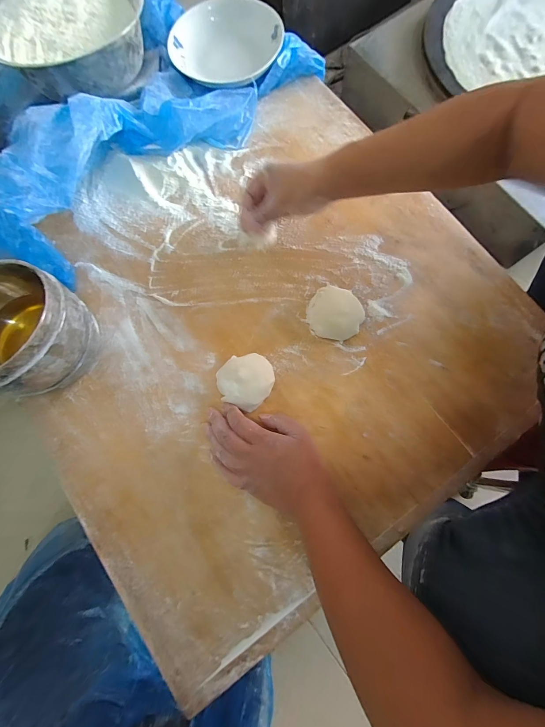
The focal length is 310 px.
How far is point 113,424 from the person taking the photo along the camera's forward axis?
43.1cm

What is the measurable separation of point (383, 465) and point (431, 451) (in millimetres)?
68

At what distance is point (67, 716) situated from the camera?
53.1 cm

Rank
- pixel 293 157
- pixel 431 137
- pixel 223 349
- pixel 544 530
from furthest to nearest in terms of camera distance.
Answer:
pixel 293 157
pixel 223 349
pixel 431 137
pixel 544 530

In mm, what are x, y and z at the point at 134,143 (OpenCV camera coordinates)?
(-220, -354, 503)

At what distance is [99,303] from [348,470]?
431 millimetres

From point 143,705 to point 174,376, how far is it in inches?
24.18

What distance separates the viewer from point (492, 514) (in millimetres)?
293

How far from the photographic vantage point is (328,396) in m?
0.419

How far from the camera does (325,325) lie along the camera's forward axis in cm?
41.7

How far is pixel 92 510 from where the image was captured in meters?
0.410

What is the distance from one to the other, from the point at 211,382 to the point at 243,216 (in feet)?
0.756

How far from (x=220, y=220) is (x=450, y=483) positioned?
505mm

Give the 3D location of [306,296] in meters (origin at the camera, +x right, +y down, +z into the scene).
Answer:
(0.052, -0.100, 0.449)

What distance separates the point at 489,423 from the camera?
15.69 inches

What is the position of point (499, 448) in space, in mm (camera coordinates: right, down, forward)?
(308, 114, 397)

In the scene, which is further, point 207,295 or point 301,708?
point 301,708

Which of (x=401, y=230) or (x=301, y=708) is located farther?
(x=301, y=708)

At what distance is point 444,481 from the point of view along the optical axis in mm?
390

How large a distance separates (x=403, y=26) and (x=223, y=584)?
115.9 cm

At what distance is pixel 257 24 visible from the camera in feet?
1.757

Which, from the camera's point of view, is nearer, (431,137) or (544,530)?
(544,530)

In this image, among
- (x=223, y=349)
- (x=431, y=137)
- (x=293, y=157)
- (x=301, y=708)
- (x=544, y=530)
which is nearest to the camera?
(x=544, y=530)
